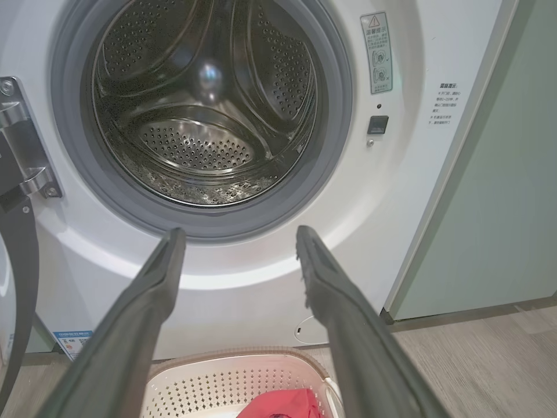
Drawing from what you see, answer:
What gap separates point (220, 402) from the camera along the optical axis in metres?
0.50

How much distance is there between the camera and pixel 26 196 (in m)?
0.28

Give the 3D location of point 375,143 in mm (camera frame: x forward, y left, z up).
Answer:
(373, -121, 83)

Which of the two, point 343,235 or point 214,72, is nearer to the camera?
point 343,235

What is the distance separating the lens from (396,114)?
35.4 cm

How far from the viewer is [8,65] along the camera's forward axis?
0.799 feet

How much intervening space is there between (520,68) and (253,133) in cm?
50.4

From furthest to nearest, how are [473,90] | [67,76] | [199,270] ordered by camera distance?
[199,270] → [473,90] → [67,76]

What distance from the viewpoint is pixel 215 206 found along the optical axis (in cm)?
44.8

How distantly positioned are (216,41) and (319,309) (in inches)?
25.55

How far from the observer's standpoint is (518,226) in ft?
1.68

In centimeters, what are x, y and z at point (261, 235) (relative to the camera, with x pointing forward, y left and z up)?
(43.6, 2.6, -4.0)

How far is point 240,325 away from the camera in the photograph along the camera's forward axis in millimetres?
526

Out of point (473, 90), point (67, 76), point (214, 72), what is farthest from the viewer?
point (214, 72)

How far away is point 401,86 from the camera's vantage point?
0.34 m

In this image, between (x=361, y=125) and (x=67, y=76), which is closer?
(x=67, y=76)

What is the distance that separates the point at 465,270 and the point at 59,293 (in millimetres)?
692

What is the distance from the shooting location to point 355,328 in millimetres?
69

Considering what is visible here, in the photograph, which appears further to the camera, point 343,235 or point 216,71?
point 216,71

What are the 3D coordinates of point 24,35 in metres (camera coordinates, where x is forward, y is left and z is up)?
(0.233, 0.239, 0.165)

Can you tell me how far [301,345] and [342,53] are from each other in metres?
0.54

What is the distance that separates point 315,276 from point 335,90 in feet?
0.94

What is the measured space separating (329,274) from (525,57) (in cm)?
40.9
